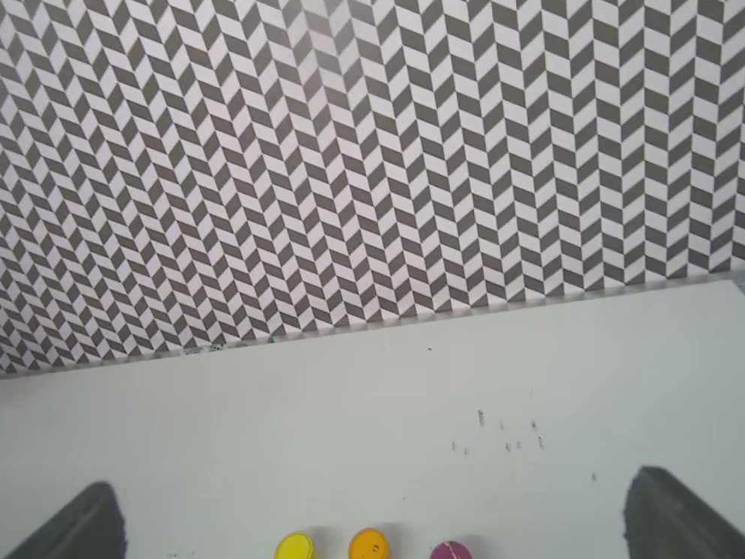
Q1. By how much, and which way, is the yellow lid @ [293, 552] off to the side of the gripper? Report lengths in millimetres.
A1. left 44

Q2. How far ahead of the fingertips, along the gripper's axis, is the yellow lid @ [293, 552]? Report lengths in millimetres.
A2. 188

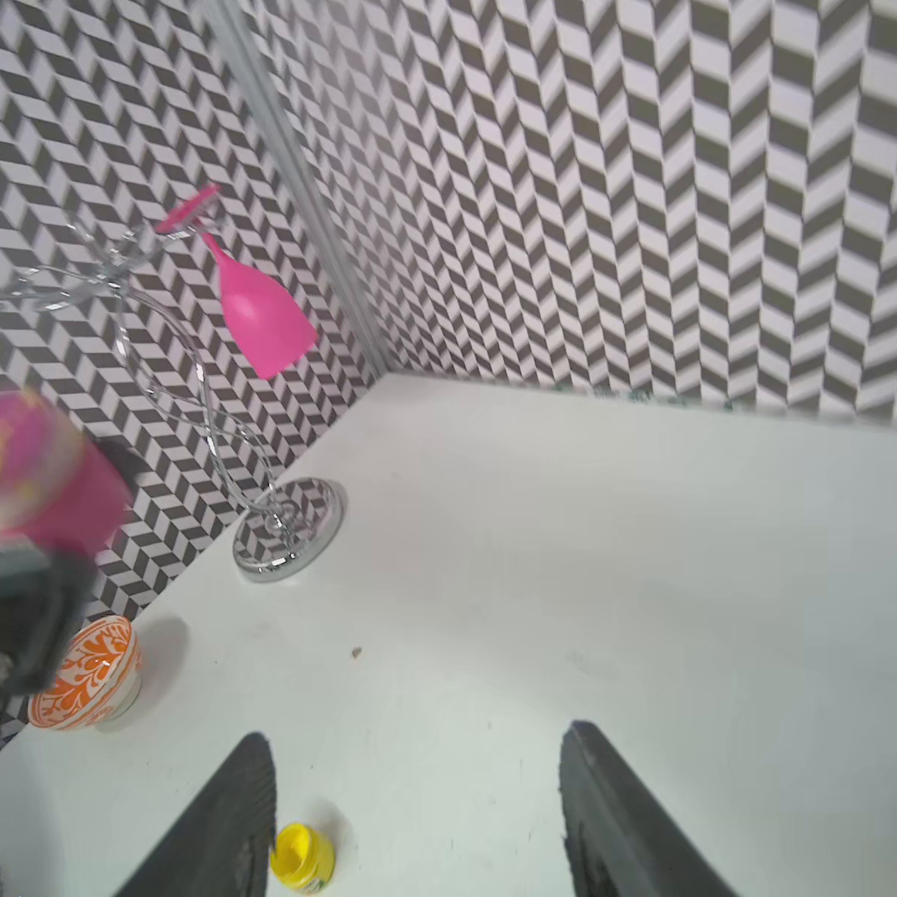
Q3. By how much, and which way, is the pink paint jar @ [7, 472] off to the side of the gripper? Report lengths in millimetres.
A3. left 96

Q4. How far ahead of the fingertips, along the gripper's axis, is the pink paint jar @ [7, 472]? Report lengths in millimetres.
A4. 45

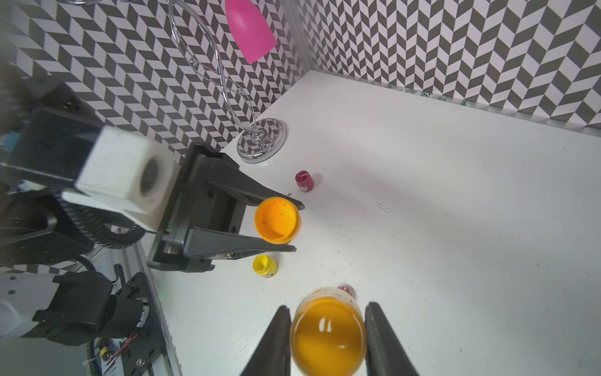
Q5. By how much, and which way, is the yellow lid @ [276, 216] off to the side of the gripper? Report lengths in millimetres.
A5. left 34

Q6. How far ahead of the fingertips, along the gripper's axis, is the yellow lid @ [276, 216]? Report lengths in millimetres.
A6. 70

